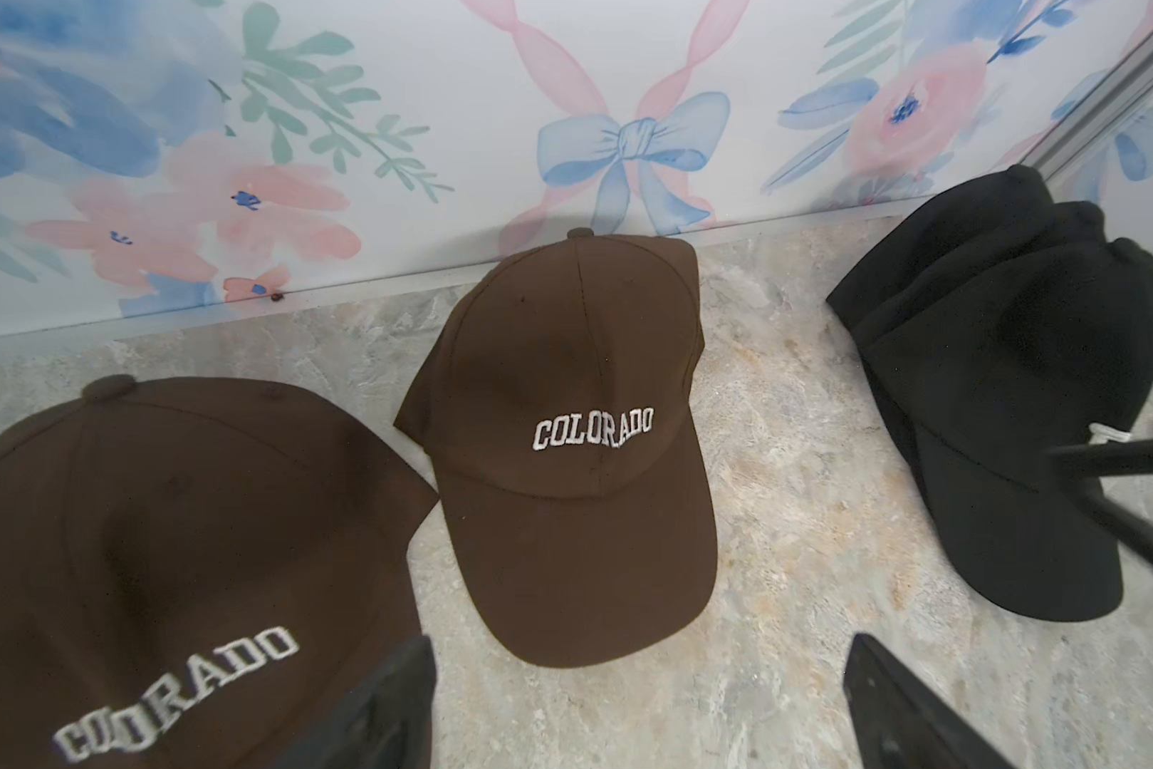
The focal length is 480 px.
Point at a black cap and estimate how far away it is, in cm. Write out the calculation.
Pixel: (1010, 345)
Endpoints: (955, 567), (1016, 199)
Size in pixels = √((1016 − 955)² + (567 − 199)²) = 373 px
Real size ≈ 24.7 cm
Depth = focal length × real size / size in pixels = 480 × 24.7 / 373 = 31.8 cm
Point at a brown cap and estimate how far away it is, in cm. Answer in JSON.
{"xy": [545, 410], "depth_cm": 26.2}
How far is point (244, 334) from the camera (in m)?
0.299
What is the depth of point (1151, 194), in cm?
48.7
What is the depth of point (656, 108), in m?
0.325
